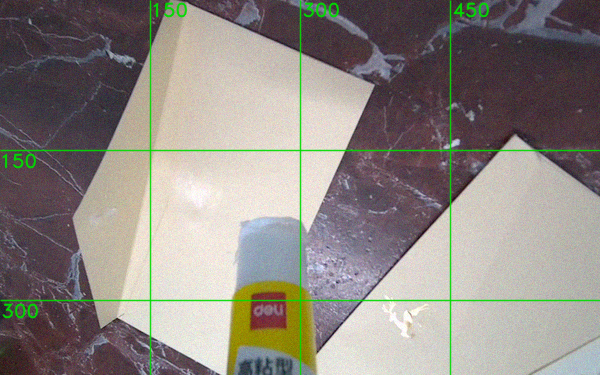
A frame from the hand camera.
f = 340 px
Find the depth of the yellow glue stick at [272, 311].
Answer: 9.0 cm
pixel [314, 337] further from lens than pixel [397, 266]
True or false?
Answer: false
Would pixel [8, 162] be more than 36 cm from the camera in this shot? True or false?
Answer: false
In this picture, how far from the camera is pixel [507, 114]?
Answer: 18.2 cm
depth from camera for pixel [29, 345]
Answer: 28.2 cm
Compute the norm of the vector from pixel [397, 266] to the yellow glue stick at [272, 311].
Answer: 13.6 cm
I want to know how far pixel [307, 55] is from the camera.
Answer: 18.8 cm
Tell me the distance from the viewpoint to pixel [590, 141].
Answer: 18.0 cm
